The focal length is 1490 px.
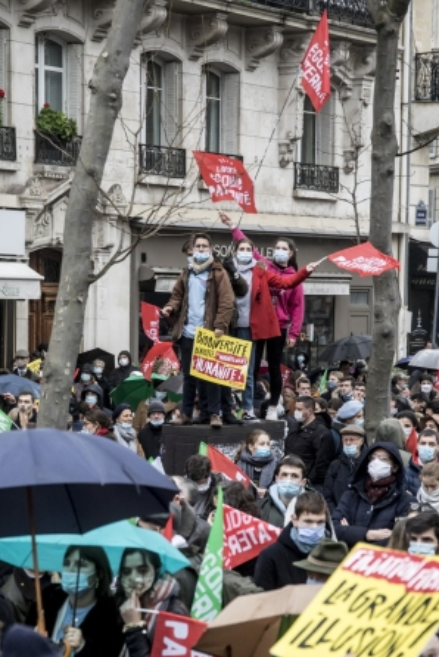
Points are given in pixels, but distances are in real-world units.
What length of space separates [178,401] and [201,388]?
2657mm

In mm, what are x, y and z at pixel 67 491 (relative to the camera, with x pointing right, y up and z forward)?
(-638, -681, 6220)

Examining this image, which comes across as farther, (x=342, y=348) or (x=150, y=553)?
(x=342, y=348)

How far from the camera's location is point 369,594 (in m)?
4.29

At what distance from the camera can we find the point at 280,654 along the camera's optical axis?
4.22 meters

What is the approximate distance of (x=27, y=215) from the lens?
23832mm

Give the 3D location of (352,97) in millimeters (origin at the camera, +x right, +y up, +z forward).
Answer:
(2756, 4765, 31003)

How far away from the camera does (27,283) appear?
2297cm

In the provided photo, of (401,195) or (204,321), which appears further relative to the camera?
(401,195)

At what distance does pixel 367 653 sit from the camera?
13.2 feet

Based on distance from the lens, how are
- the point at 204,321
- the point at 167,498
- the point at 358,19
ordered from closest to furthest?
the point at 167,498
the point at 204,321
the point at 358,19

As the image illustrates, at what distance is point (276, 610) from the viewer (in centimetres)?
506

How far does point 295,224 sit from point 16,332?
7.49 meters

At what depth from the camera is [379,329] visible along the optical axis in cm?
1417

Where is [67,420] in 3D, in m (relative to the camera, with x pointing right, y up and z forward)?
(-1.21, -0.73, 11.79)

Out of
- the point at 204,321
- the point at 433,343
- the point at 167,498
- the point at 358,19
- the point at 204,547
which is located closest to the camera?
the point at 167,498

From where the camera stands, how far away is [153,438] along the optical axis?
13449 millimetres

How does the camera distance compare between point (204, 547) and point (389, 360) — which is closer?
point (204, 547)

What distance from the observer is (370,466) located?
928cm

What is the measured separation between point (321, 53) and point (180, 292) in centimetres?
633

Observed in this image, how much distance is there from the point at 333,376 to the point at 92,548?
1325 centimetres

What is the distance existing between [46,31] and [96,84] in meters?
13.7

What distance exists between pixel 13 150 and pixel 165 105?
427 centimetres
